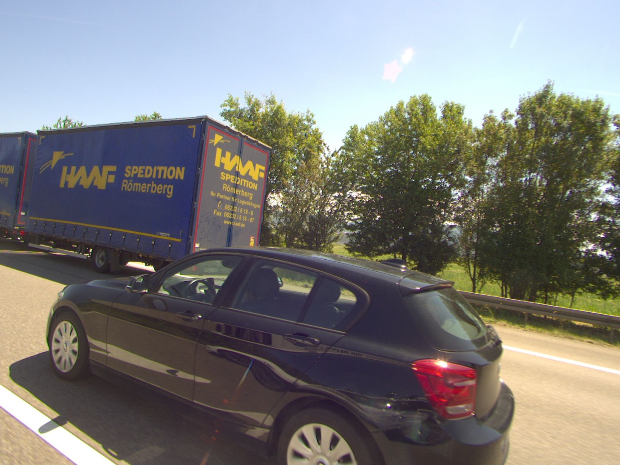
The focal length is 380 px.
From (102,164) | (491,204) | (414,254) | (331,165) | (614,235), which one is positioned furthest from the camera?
(331,165)

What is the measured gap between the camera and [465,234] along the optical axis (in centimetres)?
1801

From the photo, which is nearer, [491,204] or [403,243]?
[491,204]

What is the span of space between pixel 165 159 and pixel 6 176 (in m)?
8.37

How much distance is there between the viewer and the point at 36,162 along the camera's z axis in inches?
490

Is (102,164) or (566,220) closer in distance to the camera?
(102,164)

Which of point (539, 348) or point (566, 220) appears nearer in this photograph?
point (539, 348)

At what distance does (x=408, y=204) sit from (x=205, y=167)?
11.1 metres

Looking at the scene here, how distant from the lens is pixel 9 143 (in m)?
13.5

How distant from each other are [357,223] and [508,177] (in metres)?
7.00

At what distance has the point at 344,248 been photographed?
785 inches

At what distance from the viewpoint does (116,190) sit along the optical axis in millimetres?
10078

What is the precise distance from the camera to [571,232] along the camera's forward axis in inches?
553

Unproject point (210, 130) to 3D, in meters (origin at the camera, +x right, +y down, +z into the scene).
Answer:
(-2.24, -2.20, 8.60)

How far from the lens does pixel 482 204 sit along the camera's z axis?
15618mm

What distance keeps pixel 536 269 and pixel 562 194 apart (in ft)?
10.0

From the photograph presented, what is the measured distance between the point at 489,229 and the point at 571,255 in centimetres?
310

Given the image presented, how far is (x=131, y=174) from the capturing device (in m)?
9.86

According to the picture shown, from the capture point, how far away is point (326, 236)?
2127 centimetres

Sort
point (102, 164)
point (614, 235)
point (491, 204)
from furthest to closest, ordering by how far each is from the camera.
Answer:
point (491, 204) → point (614, 235) → point (102, 164)

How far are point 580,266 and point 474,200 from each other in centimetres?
431

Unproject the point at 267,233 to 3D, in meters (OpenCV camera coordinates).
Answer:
(-1.08, 0.02, 9.63)

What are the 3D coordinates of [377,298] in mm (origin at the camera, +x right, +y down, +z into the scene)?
(451, 425, 2546)
